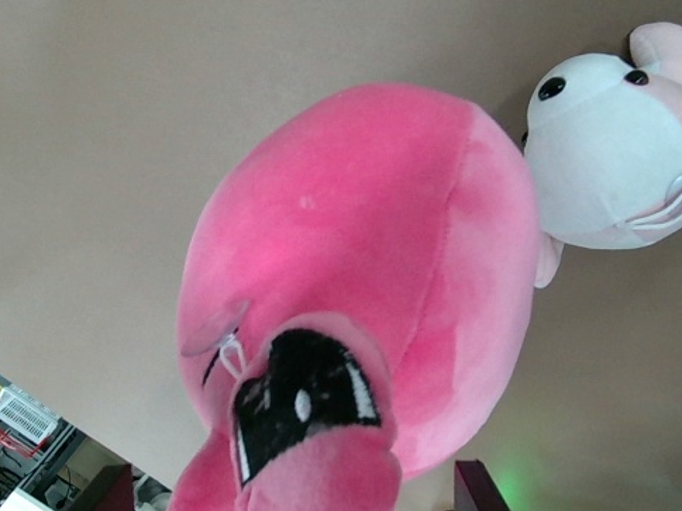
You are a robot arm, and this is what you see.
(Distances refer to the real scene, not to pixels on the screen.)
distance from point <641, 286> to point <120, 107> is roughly 21.8 inches
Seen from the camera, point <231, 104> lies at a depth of 21.2 inches.
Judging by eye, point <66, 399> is 45.3 inches from the camera.
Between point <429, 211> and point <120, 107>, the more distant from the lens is point <120, 107>.
